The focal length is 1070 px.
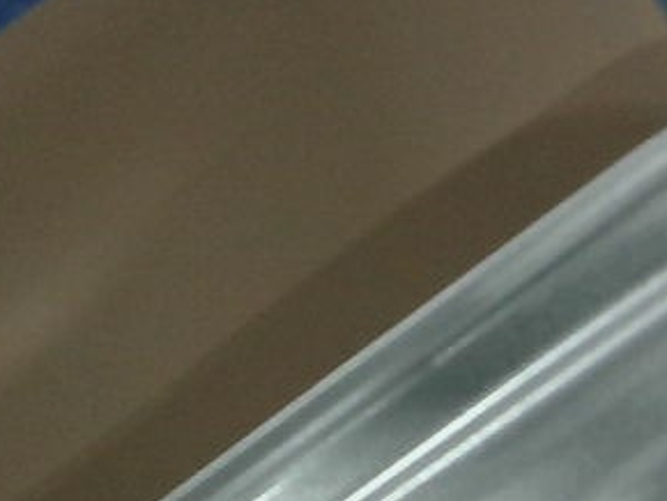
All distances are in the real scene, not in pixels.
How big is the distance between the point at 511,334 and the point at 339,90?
0.123ft

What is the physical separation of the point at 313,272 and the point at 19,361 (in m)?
0.041

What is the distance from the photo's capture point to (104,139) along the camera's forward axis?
136 mm

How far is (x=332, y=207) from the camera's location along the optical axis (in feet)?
0.449

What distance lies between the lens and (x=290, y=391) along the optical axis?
0.138 m

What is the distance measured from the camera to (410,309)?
13.8cm

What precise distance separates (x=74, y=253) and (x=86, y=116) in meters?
0.018

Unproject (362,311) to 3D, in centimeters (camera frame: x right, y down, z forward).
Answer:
(0.4, 0.8, 13.8)

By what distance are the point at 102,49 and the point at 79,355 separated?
3.9cm

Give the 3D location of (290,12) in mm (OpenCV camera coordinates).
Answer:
(-5, -29, 136)

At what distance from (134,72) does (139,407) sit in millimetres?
43

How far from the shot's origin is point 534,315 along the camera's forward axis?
0.135 m

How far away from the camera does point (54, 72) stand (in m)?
0.136

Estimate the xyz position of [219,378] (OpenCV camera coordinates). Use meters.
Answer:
(-0.015, 0.017, 0.138)

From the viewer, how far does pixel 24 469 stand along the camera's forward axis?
13.9 centimetres

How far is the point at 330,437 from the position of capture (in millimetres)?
136

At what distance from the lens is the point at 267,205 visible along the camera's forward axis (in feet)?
0.449
